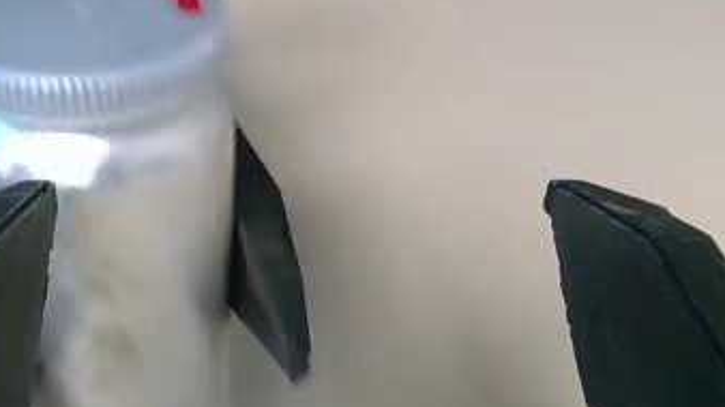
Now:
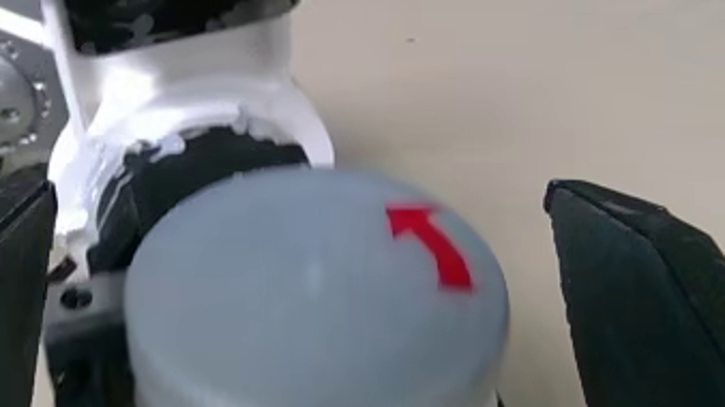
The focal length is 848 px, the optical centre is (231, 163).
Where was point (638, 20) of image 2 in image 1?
out of view
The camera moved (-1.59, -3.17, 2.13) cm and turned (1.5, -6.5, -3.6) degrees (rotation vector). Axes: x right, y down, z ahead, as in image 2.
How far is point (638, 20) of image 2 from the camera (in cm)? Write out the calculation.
In image 1: out of view, so can't triangulate
Estimated depth ~ 49.1 cm
